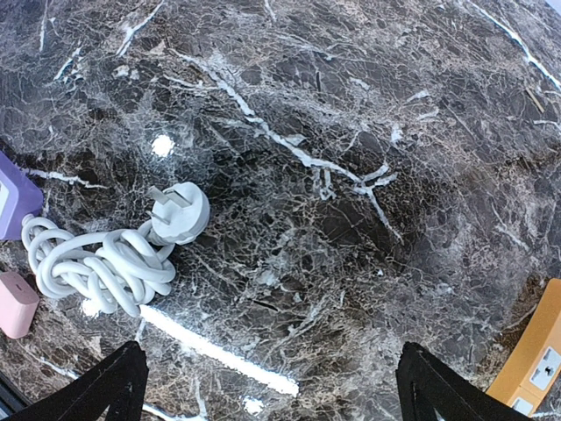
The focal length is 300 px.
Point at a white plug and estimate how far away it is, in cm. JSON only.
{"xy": [180, 214], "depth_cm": 15.9}
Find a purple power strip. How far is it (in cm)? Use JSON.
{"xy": [20, 195], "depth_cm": 17.8}
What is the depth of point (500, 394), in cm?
17.0
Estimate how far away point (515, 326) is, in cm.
19.0
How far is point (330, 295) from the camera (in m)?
0.20
